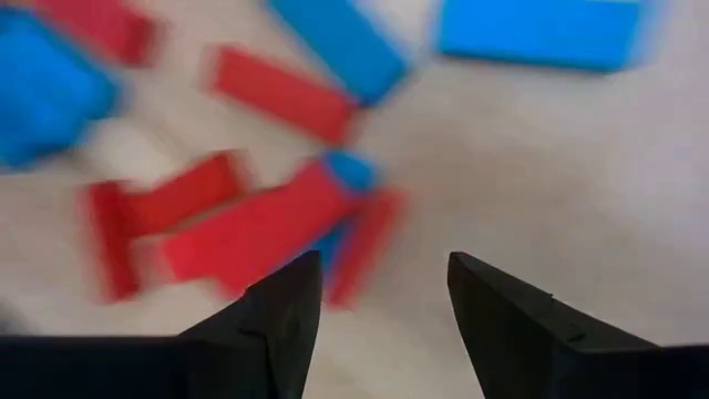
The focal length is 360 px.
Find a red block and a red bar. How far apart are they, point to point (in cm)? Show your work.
Red block: at (308, 104), depth ~ 17.0 cm
Red bar: at (213, 183), depth ~ 19.5 cm
Offset in the image plane ~ 6.6 cm
Depth offset = 19.5 - 17.0 = 2.5 cm
Distance = sqrt(offset in the image plane**2 + depth offset**2) = sqrt(6.6**2 + 2.5**2) = 7.1 cm
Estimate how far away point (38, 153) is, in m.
0.216
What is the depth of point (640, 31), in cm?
12.9
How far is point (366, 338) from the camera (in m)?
0.209
